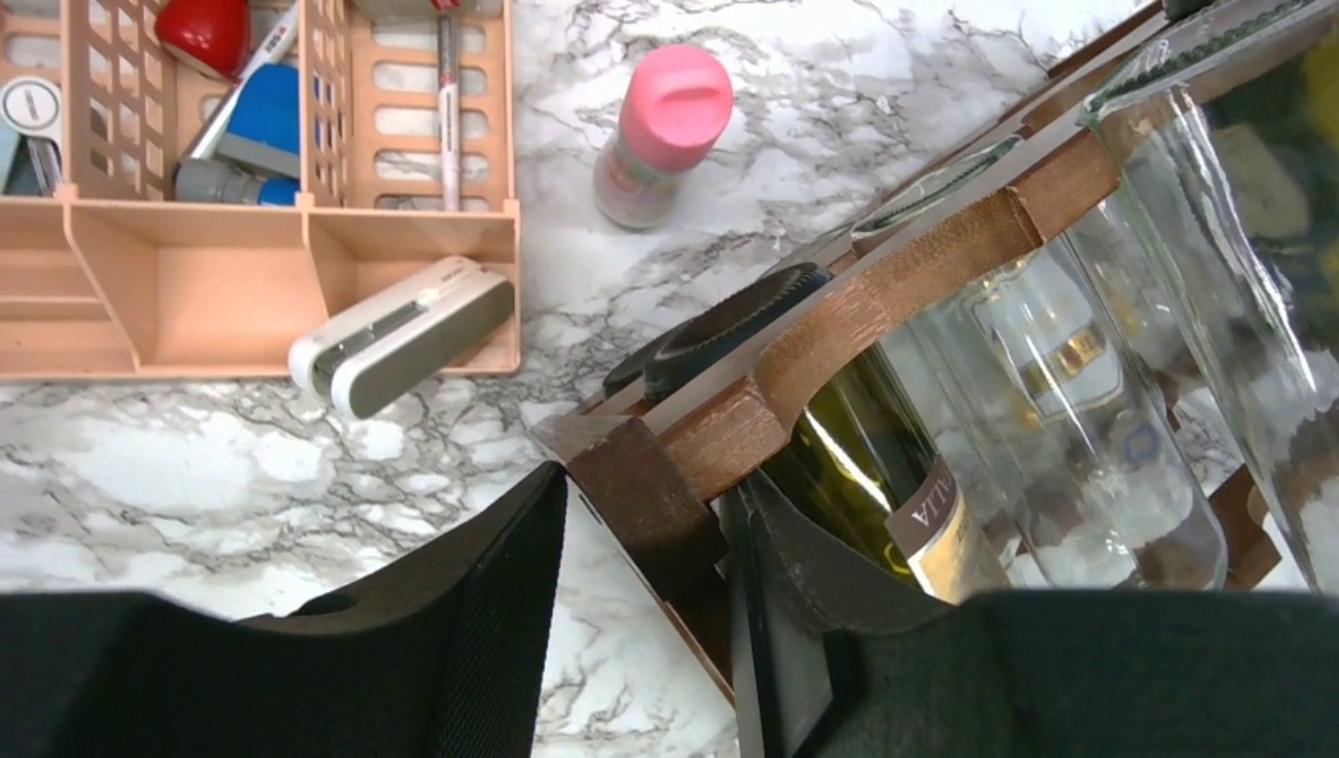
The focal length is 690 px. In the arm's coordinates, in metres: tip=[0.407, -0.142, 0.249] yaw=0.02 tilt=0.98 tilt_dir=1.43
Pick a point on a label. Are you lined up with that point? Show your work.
Label: pixel (941, 544)
Spot straight below the gripper: (642, 473)
Offset right in the image ≈ 0.099 m
Offset up in the image ≈ -0.023 m
Image right, in the arm's axes = (cos(yaw), sin(yaw)) = (cos(0.02), sin(0.02)) = (1.000, 0.020)
Image up, in the arm's axes = (-sin(yaw), cos(yaw)) = (-0.020, 1.000)
Move = offset right × image right + offset up × image up = 0.099 × (1.000, 0.020) + (-0.023) × (-0.020, 1.000) = (0.099, -0.021) m
Goal = tip + move = (0.407, -0.142) + (0.099, -0.021) = (0.506, -0.163) m
Distance to move = √(0.099² + (-0.021)²) = 0.101 m
Lined up (within 0.02 m)? 0.101 ≥ 0.02, so no
